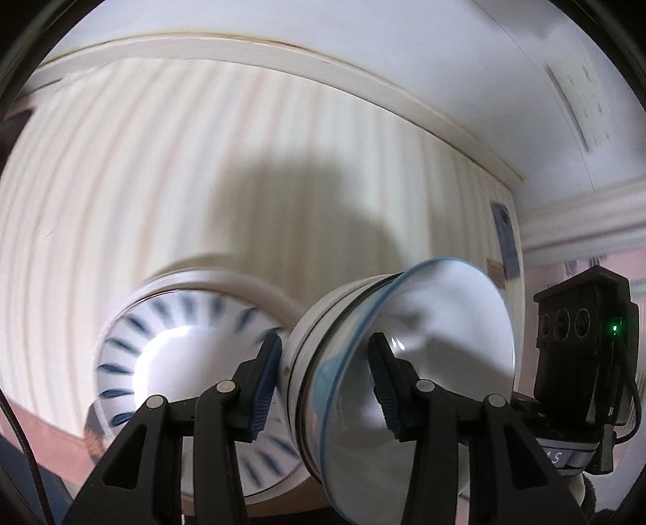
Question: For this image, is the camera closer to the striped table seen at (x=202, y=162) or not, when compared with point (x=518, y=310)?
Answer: Yes

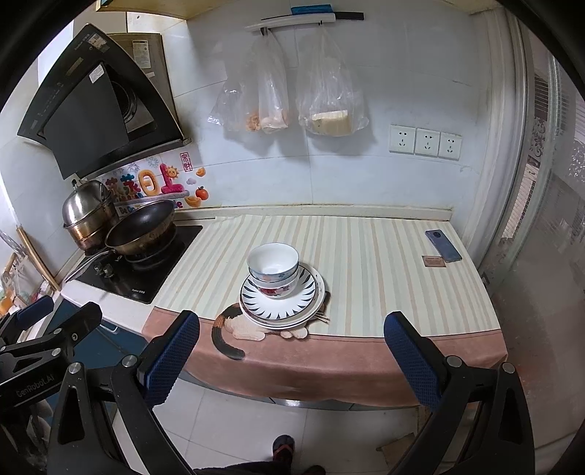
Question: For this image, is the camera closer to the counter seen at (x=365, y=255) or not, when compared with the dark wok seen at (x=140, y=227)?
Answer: Yes

